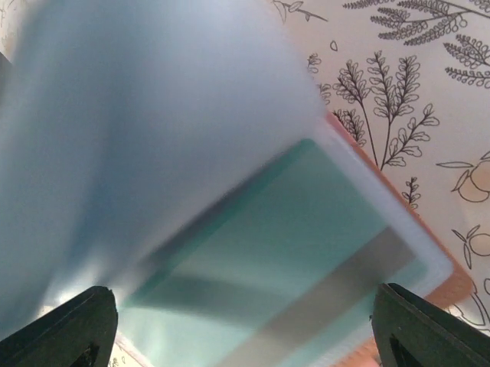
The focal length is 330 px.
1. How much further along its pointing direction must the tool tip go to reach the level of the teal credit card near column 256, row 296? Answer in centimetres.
2.8 cm.
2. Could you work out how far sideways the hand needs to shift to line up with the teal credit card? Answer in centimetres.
Right 0.4 cm.
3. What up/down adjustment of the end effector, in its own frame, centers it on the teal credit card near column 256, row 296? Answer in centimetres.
Down 2.4 cm.
